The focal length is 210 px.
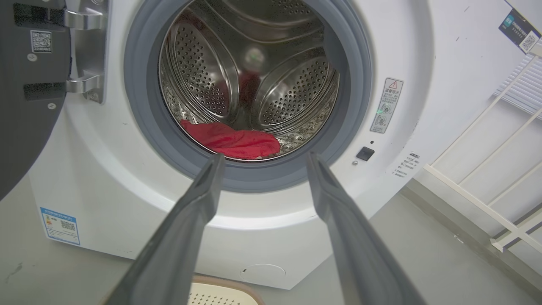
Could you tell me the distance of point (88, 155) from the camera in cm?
31.1

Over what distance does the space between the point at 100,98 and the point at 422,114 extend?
0.45m

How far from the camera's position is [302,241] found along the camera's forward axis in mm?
439

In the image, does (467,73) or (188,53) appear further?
(188,53)

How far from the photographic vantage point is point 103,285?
1.417ft

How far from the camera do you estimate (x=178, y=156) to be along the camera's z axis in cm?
34.0

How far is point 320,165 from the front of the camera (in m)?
0.09

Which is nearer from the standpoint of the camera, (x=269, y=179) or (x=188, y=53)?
(x=269, y=179)

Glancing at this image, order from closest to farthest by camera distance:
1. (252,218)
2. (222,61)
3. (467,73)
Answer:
(467,73) < (252,218) < (222,61)

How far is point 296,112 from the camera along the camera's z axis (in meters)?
0.72

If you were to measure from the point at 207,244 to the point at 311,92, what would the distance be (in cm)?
53.6

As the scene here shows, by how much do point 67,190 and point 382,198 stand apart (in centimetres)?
56.2

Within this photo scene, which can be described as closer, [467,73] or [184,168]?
[467,73]

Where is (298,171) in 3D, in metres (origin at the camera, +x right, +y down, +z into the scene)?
(0.050, 0.043, 0.363)

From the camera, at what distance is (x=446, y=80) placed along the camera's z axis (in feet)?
0.86

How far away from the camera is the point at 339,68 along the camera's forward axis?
1.016ft

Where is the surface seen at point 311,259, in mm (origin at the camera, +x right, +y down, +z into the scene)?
(95, 261, 480)

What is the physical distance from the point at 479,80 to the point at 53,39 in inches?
19.65

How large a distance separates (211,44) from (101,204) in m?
0.49

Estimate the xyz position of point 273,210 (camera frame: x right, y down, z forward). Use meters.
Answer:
(0.007, 0.127, 0.412)

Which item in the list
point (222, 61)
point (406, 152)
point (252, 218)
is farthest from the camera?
point (222, 61)

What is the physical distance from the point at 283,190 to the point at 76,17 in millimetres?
364

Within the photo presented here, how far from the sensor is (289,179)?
1.206 ft
